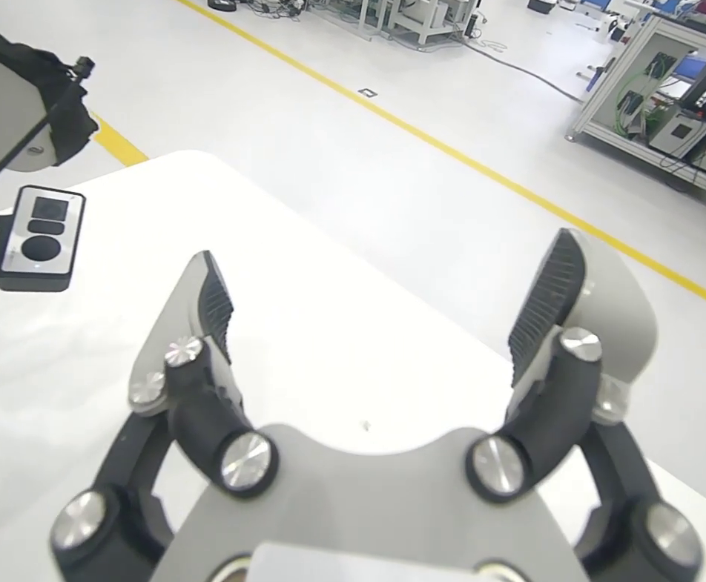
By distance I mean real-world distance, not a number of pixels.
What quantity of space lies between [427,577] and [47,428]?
40.6cm

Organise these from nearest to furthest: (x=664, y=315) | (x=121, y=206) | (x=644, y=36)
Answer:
(x=121, y=206), (x=664, y=315), (x=644, y=36)

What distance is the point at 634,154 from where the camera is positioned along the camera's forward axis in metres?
2.294

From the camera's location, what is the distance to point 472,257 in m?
1.565

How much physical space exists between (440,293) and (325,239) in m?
0.990

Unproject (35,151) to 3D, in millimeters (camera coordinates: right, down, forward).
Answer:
(-147, -66, 155)

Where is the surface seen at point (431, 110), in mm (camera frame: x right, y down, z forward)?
(620, -1414, 2331)

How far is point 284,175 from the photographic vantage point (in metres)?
1.629

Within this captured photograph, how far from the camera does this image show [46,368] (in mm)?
363

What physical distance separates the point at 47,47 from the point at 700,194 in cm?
462.2

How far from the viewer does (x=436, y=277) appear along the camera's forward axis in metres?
1.461

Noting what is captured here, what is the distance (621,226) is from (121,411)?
8.246ft

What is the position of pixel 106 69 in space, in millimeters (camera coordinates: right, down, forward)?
(-1437, -1301, 1817)

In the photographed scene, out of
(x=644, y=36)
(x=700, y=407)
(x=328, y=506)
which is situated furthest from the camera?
(x=644, y=36)

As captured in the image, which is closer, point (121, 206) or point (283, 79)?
point (121, 206)

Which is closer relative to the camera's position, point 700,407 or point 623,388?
point 623,388

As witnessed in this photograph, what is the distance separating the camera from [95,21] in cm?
208.6

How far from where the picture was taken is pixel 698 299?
1.676 m

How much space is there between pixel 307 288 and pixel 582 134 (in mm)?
3295

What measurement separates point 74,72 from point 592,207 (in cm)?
253.3

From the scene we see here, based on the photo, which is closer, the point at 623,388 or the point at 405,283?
the point at 623,388

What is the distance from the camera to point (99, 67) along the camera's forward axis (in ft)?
5.934

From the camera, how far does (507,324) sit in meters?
1.401
